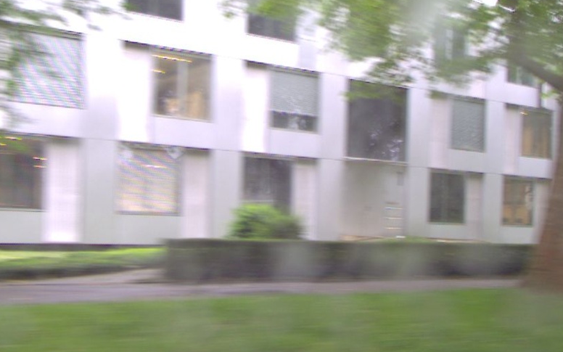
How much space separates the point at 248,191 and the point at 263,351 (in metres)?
16.5

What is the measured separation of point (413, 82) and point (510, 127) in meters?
6.86

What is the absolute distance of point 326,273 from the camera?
50.9 feet

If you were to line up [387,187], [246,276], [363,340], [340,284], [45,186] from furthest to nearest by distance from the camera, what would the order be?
[387,187], [45,186], [246,276], [340,284], [363,340]

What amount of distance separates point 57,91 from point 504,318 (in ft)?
59.4

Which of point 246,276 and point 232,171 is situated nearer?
point 246,276

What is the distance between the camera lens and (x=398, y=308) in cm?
1046

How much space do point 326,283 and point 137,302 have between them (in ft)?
13.8

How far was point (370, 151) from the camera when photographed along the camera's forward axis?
31.2 m

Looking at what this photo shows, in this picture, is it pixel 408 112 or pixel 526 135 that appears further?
pixel 526 135

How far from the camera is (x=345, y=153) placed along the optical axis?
30.7m

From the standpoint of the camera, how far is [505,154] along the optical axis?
36775mm

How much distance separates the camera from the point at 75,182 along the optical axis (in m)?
24.2

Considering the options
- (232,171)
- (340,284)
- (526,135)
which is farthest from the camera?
(526,135)

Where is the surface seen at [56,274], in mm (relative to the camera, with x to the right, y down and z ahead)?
(-4166, 1758, 12979)

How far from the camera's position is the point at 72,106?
24.2 meters

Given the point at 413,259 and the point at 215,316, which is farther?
the point at 413,259

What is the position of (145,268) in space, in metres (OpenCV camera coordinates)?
(-2.81, 1.83, 14.49)

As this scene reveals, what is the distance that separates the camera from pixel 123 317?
8769 mm

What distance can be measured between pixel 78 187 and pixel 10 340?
17662mm

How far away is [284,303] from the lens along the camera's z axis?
10.1 metres

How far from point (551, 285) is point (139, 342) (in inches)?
357

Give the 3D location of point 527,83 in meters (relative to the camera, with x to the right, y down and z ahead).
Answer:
(12.48, -4.47, 37.51)
